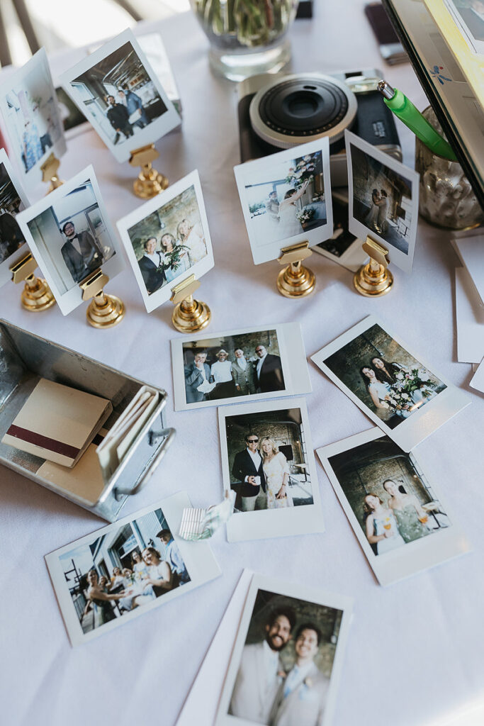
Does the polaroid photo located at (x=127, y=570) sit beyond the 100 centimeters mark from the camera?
No.

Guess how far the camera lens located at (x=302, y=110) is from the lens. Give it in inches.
The camera is 24.1 inches from the camera lens located at (x=302, y=110).

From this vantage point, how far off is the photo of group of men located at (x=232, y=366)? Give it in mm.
Looks like 569 millimeters.

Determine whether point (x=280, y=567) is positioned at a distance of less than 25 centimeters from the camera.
No.

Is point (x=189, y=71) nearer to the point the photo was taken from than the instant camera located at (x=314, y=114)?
No.

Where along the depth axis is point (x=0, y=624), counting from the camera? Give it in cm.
Point (x=0, y=624) sits about 50.0 centimeters away.

